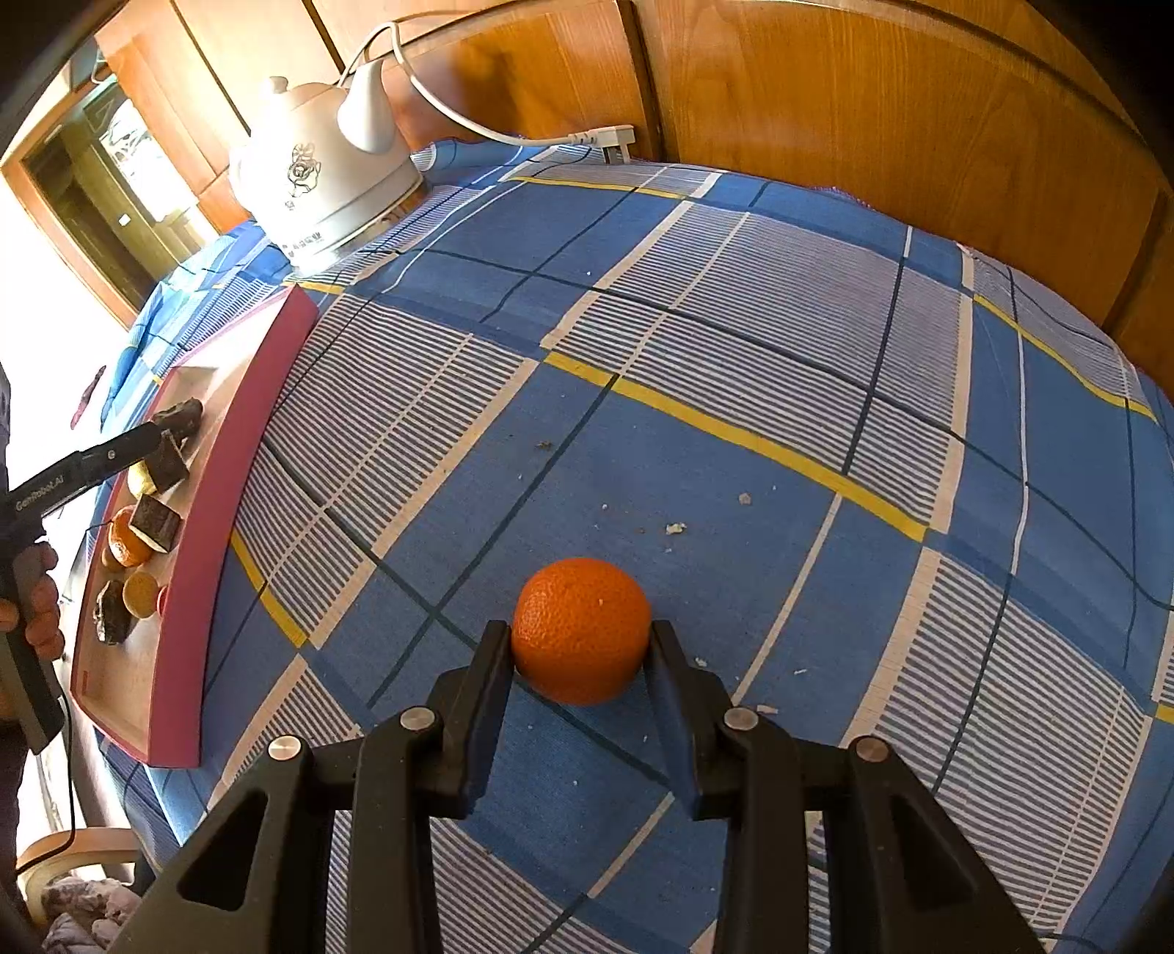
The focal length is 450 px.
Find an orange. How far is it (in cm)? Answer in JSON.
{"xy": [580, 614], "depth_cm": 10.5}
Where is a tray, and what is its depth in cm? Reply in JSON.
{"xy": [234, 369], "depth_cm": 26.5}
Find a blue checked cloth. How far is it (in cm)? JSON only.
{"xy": [577, 356], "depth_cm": 18.2}
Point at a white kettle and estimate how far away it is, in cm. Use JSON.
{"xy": [323, 170], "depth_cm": 23.0}
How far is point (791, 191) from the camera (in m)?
0.208
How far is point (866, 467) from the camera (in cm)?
13.4
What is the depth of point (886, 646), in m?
0.110
